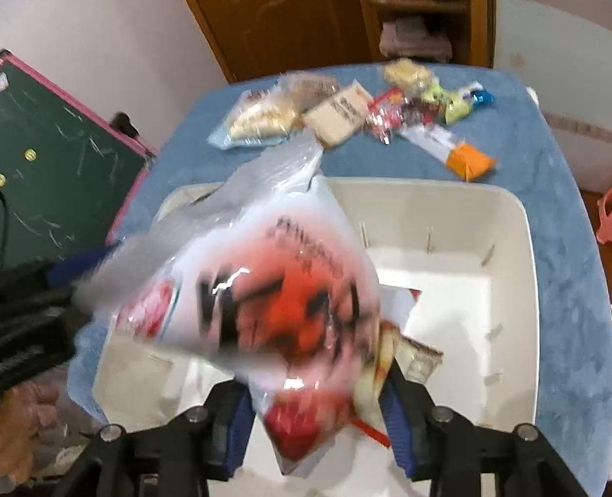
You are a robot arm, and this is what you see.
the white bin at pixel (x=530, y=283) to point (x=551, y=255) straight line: 12.9 centimeters
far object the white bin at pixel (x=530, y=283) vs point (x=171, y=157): Point (x=171, y=157)
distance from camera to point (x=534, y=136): 30.5 centimeters
